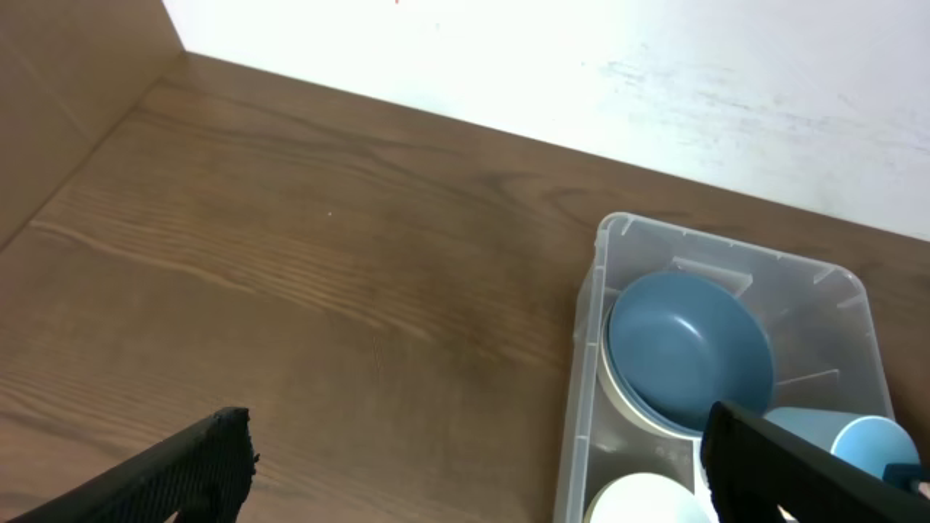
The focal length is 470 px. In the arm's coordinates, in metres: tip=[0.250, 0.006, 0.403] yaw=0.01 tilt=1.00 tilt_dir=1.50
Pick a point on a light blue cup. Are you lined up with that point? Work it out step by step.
Light blue cup: at (866, 440)
Spot straight below the gripper: (409, 518)
Error right in the image ≈ 0.313 m
Error up in the image ≈ 0.043 m
Image right, in the arm's axes = (cos(yaw), sin(yaw)) = (cos(0.01), sin(0.01)) = (1.000, 0.010)
Image up, in the arm's axes = (-sin(yaw), cos(yaw)) = (-0.010, 1.000)
Move = error right · image right + error up · image up = 0.313 · (1.000, 0.010) + 0.043 · (-0.010, 1.000) = (0.313, 0.046) m
Target = tip + move = (0.250, 0.006) + (0.313, 0.046) = (0.563, 0.052) m
Length of the move = √(0.313² + 0.046²) = 0.316 m
Lined up (within 0.02 m)? 0.316 ≥ 0.02, so no
